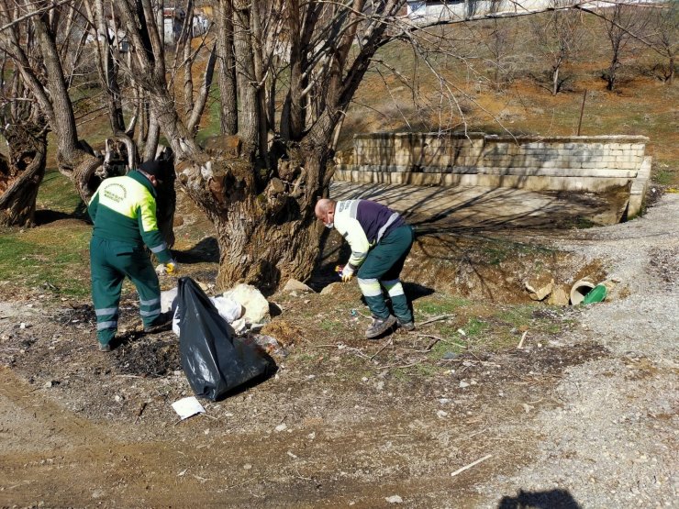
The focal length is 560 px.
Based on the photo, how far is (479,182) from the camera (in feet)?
49.1

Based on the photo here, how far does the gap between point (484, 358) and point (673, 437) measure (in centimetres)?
158

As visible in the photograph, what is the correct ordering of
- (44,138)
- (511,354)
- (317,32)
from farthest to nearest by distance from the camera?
(44,138) → (317,32) → (511,354)

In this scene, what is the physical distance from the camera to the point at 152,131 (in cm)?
893

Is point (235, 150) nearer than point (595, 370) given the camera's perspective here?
No

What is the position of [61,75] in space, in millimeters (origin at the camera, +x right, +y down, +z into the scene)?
(-4685, -3010, 9469)

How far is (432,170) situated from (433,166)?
10cm

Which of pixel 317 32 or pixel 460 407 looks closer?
pixel 460 407

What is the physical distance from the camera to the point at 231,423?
4.22 meters

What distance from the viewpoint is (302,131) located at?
731 centimetres

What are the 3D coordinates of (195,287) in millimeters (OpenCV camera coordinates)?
(-1234, 284, 4836)

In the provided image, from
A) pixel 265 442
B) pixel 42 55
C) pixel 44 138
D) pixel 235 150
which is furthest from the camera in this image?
pixel 44 138

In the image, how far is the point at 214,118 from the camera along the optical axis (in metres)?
25.1

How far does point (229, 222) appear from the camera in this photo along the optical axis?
6.82 metres

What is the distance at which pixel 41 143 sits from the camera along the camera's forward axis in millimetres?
12352

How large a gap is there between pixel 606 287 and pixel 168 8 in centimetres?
1305

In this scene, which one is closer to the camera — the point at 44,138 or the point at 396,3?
the point at 396,3

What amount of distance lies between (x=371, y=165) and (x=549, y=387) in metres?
12.6

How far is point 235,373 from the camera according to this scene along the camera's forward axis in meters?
4.49

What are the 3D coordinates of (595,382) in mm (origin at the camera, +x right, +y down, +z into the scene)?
(2017, 1014, 4441)

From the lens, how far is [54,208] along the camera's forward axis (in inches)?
632

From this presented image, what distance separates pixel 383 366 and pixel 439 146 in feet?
37.1

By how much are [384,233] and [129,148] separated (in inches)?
217
